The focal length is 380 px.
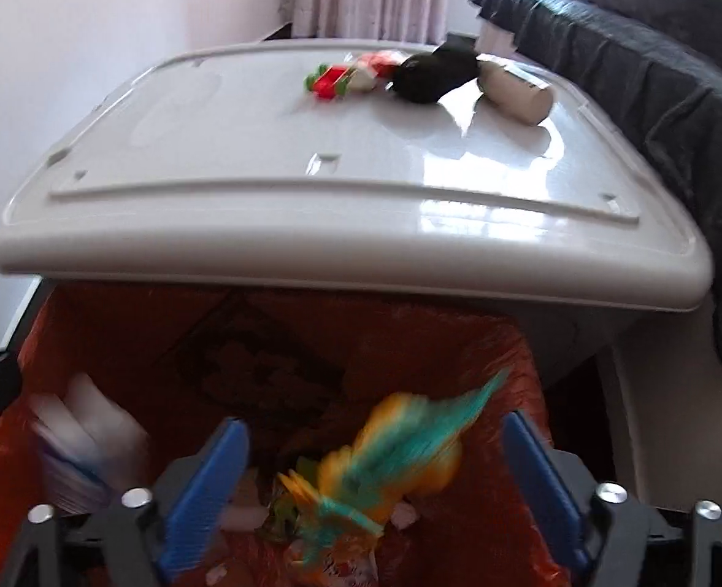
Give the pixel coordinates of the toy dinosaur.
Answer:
(397, 466)

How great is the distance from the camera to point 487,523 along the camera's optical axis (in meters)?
0.18

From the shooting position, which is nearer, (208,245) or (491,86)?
(208,245)

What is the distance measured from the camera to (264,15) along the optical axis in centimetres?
138.7

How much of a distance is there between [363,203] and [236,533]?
1.297 ft

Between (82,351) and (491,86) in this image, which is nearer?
(82,351)

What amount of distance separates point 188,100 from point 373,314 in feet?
1.04

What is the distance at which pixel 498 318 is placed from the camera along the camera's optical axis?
223 millimetres

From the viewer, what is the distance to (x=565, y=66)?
1.600ft

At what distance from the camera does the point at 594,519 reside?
0.190 feet

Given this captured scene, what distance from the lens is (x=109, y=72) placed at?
598 mm

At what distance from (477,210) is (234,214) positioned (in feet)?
0.48

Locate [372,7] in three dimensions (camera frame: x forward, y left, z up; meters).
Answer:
(1.519, -0.041, 1.469)

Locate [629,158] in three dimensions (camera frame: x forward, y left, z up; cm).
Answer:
(30.1, -27.6, 14.8)

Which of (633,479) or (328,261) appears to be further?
(633,479)

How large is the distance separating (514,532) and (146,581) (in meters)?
0.18

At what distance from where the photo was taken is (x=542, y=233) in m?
0.21

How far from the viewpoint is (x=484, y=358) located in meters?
0.23
